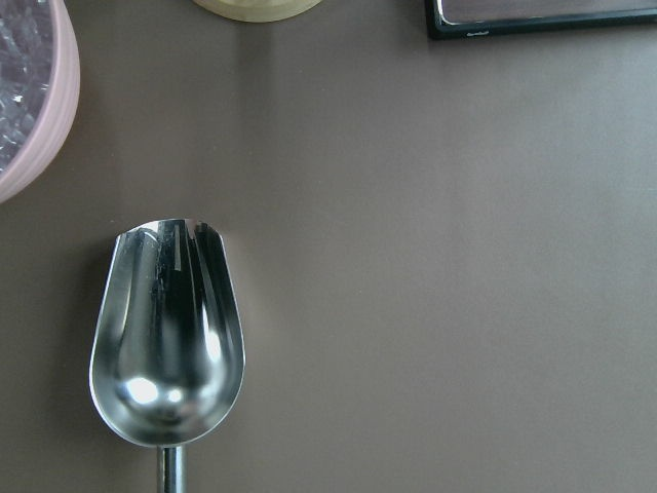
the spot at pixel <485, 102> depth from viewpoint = 13.9 inches
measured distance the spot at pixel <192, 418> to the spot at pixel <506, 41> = 13.7 inches
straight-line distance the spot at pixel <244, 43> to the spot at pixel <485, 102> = 7.1 inches
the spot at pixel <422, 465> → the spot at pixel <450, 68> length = 11.6 inches
